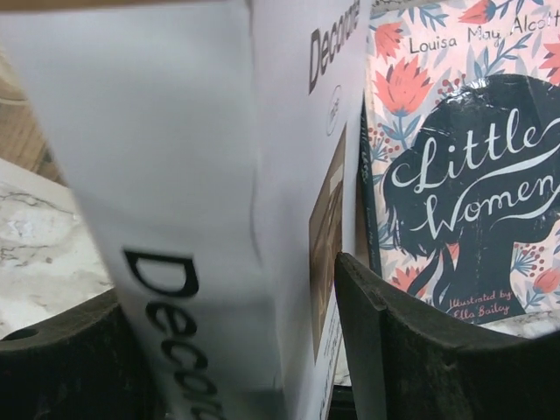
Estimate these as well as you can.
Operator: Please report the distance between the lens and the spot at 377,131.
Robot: 8.1 inches
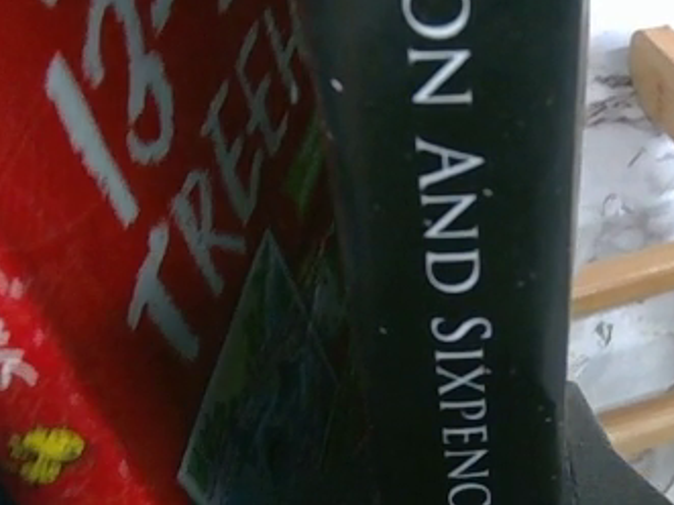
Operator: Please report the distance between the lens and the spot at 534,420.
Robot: 2.4 inches
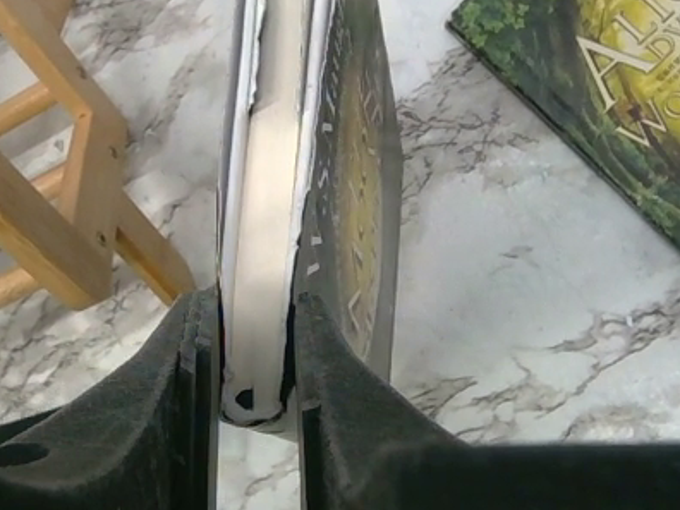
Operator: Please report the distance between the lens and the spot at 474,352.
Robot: 15.0 inches
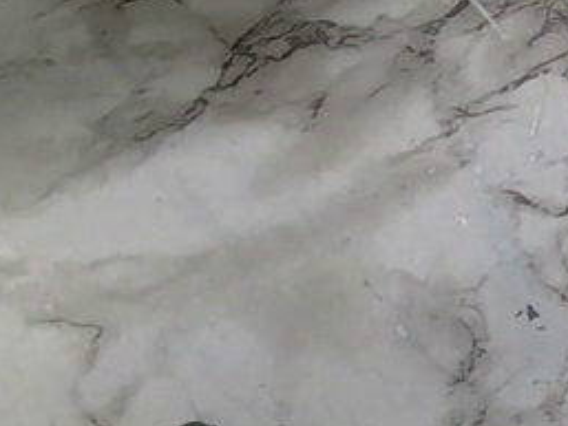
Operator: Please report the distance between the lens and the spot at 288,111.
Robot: 11.0 inches
